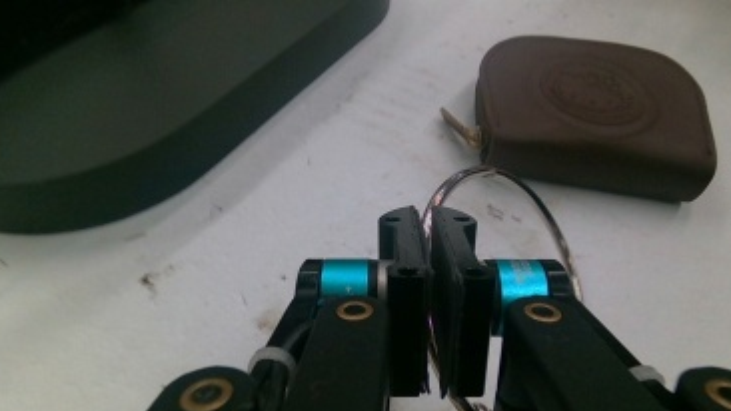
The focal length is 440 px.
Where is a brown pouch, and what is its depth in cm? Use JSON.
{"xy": [592, 118], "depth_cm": 19.0}
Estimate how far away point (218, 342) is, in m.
0.154
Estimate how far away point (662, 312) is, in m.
0.170
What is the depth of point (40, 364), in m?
0.146
